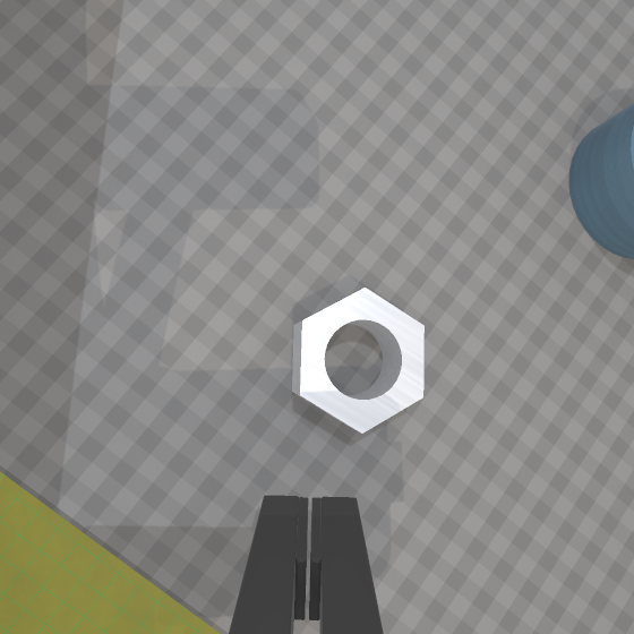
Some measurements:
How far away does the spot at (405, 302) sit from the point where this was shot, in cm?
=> 15.2
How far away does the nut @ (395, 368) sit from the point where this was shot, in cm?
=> 13.7
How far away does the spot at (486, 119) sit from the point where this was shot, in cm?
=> 16.1
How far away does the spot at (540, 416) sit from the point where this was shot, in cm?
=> 15.6
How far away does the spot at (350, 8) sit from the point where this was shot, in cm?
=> 15.7
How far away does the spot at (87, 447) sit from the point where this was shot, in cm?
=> 13.4
